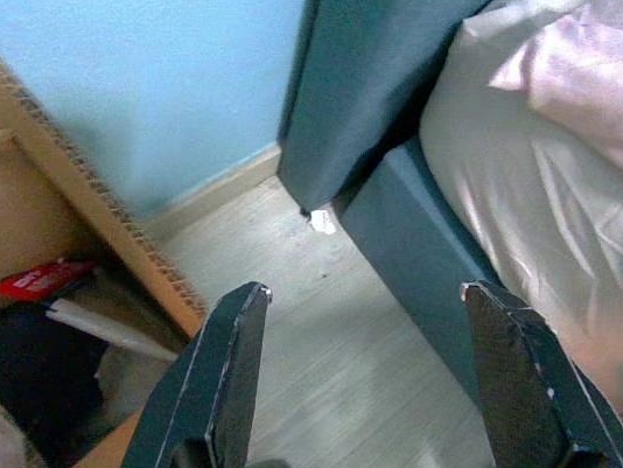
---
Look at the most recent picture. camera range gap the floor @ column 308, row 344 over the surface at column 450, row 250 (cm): 15
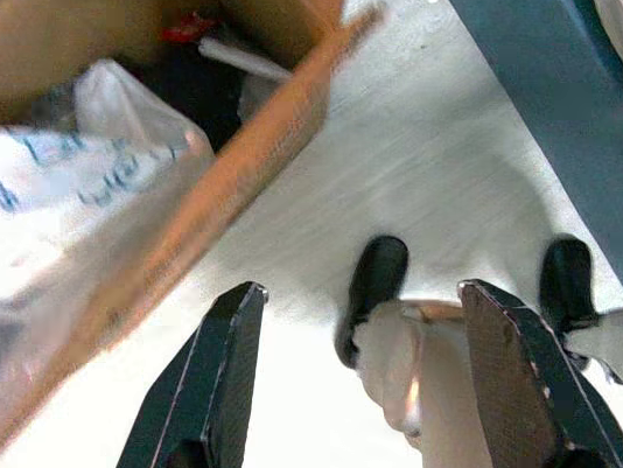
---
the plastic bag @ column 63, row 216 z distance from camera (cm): 34
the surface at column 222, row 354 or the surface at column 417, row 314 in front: surface at column 222, row 354
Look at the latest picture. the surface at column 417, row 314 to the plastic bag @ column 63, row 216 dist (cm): 26
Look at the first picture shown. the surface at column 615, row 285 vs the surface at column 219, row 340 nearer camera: surface at column 219, row 340
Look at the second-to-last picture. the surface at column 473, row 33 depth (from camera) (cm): 39
